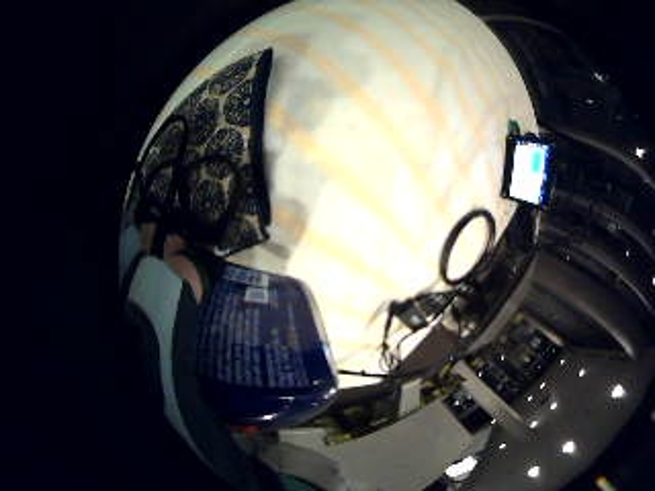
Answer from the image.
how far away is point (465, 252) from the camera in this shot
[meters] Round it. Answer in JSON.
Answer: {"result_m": 0.26}
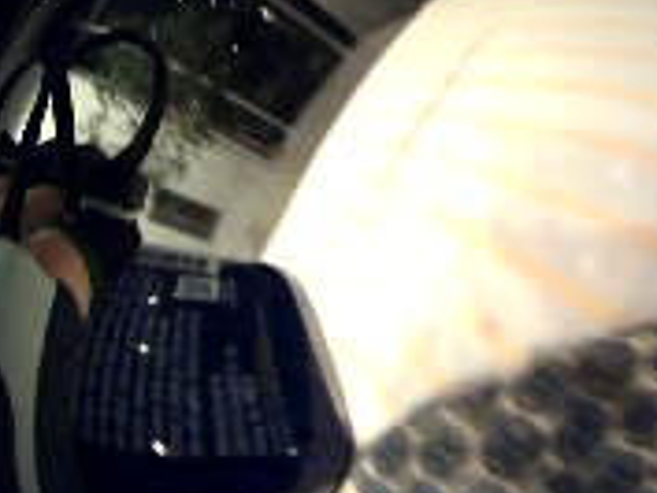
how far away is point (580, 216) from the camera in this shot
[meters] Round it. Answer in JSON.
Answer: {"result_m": 0.15}
